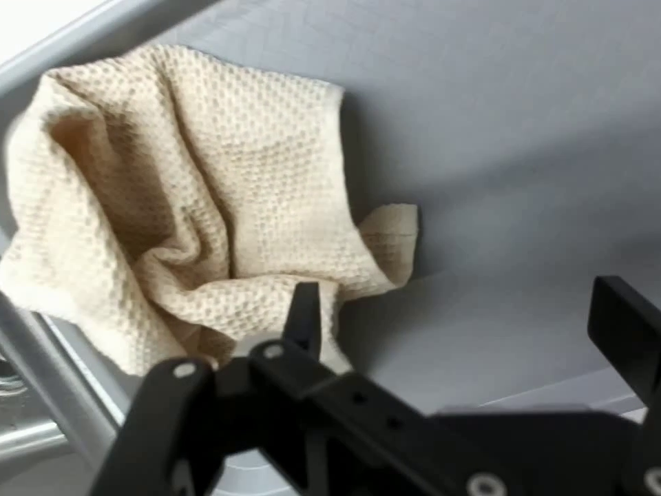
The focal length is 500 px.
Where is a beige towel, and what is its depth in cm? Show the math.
Location: (177, 191)
Endpoints: (10, 198), (416, 232)
Size in the image = √((416 - 10)² + (232 - 198)²) = 407 px
Physical size ≈ 19.0 cm
Depth = focal length × physical size / size in the image = 500 × 19.0 / 407 = 23.3 cm
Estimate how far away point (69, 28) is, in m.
0.24
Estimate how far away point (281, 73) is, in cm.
24.6
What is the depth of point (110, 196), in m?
0.25
